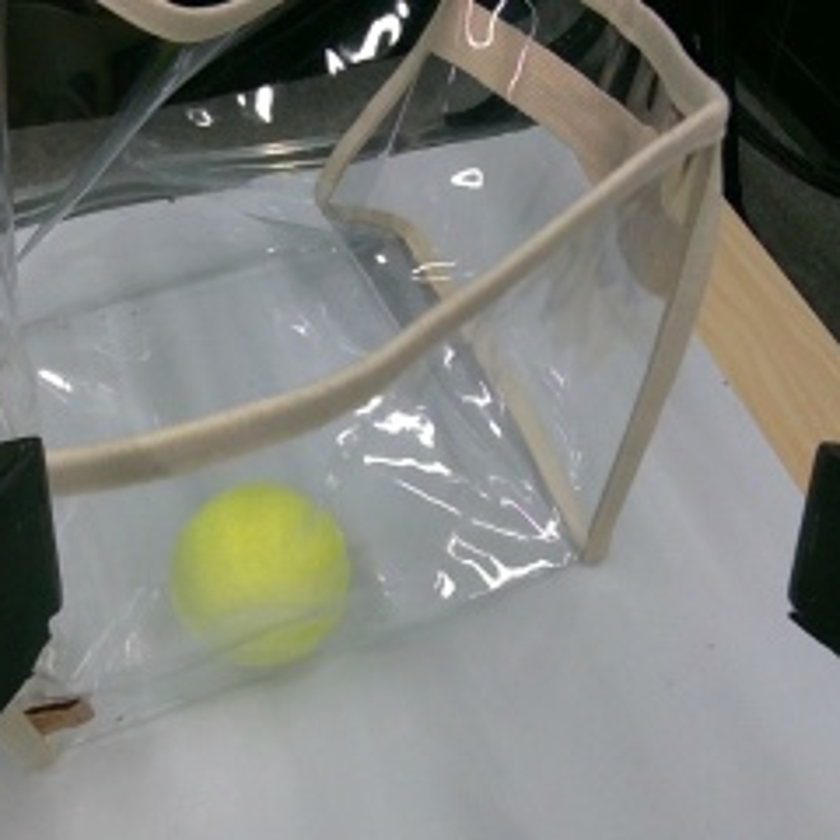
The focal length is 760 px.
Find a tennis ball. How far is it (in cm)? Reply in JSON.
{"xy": [260, 565], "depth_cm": 26.4}
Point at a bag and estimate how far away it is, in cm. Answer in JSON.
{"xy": [327, 320], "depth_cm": 39.5}
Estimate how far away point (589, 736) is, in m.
0.305
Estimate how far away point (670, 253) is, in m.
0.223
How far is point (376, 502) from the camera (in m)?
0.348
